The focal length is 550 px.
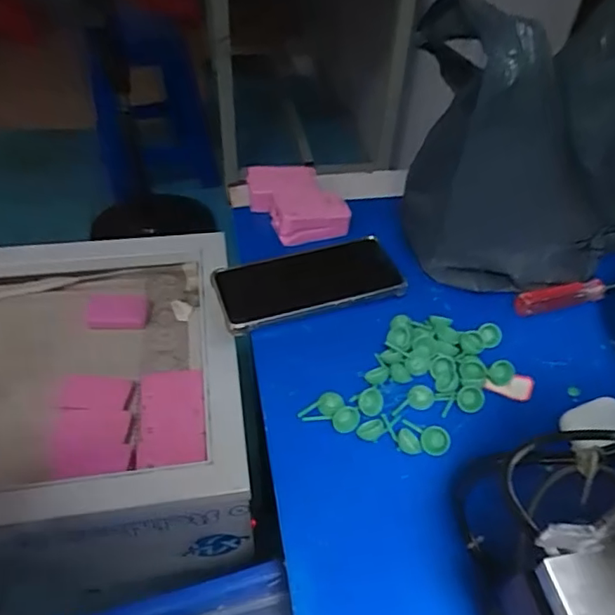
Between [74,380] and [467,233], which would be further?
[74,380]

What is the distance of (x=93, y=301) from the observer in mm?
751

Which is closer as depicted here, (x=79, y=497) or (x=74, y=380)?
(x=79, y=497)

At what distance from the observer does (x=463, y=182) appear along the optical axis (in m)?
0.421

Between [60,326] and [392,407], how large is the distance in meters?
0.495

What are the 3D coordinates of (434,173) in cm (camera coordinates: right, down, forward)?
(10.6, -11.0, 46.1)

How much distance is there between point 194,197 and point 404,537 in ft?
6.070

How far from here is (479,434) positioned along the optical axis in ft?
1.303

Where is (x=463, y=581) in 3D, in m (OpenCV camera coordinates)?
(0.094, 0.166, 0.320)

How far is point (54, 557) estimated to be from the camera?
532 mm

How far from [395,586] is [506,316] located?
0.851 ft

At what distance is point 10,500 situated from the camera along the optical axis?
499 millimetres

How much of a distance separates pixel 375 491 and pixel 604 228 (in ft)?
1.007

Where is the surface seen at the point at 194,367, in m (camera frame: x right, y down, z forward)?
(-0.136, 0.073, 0.668)

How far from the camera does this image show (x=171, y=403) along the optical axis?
61.6cm

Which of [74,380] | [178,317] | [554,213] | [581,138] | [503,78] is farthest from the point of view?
[178,317]

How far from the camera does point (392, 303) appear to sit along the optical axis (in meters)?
0.491

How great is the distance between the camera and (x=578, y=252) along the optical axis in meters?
0.480

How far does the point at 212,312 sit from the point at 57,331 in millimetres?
197

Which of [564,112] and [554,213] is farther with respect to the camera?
[554,213]

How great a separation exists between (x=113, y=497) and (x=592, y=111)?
19.76 inches

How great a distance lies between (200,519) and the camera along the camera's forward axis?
53.9cm

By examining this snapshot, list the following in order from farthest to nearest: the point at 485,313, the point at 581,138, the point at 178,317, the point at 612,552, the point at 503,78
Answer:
the point at 178,317 > the point at 485,313 > the point at 581,138 > the point at 503,78 > the point at 612,552
